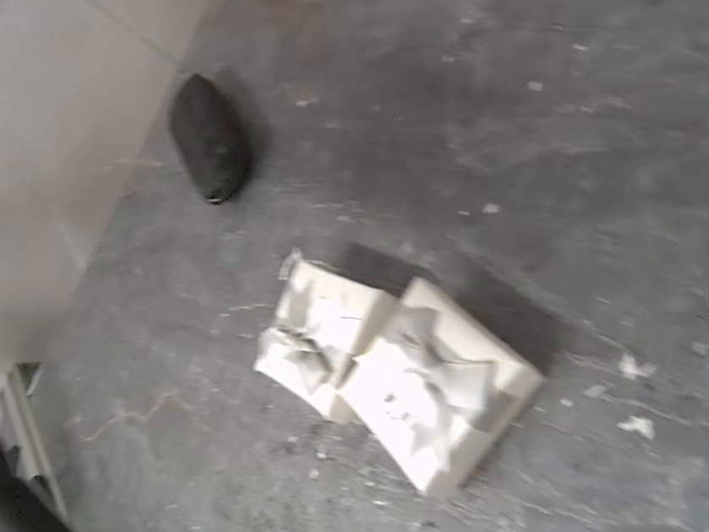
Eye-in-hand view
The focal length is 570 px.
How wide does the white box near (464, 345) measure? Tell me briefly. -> Roughly 0.075 m.
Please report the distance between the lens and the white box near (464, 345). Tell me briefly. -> It's 0.268 m away.
